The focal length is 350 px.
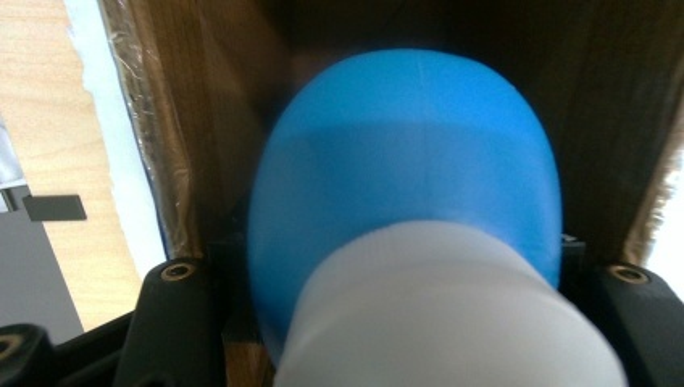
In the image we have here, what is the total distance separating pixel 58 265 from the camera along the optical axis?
1.059 ft

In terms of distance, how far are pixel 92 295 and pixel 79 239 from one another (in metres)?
0.057

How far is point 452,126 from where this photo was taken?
75 millimetres

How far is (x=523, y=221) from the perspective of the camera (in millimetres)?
78

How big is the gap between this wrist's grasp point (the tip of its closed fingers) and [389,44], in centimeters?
14.6

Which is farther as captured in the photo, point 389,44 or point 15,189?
point 15,189

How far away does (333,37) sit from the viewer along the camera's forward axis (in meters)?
0.217

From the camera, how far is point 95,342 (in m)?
0.076

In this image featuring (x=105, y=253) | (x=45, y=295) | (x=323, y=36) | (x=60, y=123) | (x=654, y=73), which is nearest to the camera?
(x=654, y=73)

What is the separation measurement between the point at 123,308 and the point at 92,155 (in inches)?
5.58

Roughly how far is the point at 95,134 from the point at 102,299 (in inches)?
5.98

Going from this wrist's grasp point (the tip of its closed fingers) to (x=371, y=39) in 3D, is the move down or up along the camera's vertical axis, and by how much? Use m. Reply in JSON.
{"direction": "up", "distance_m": 0.103}

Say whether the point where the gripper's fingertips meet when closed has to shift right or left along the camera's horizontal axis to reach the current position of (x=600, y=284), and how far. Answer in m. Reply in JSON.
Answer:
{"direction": "right", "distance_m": 0.046}

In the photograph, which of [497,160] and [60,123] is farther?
[60,123]

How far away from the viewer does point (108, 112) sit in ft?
0.761

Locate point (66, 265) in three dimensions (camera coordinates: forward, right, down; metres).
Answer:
(0.297, -0.236, 0.061)

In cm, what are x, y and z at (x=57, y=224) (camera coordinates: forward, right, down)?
(28.3, -23.2, 2.5)

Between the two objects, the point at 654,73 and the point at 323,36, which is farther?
the point at 323,36

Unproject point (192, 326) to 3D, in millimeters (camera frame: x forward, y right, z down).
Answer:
(67, -29, 26)

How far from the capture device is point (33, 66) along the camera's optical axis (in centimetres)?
23.6

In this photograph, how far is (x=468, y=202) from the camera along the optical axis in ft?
0.244

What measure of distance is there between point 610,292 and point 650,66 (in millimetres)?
45

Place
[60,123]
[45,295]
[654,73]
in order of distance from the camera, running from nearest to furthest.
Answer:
[654,73] → [60,123] → [45,295]

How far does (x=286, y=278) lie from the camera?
8.1 centimetres

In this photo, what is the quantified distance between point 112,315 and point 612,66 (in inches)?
15.07

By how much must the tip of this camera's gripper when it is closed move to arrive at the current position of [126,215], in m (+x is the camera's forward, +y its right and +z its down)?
(0.146, -0.170, 0.008)
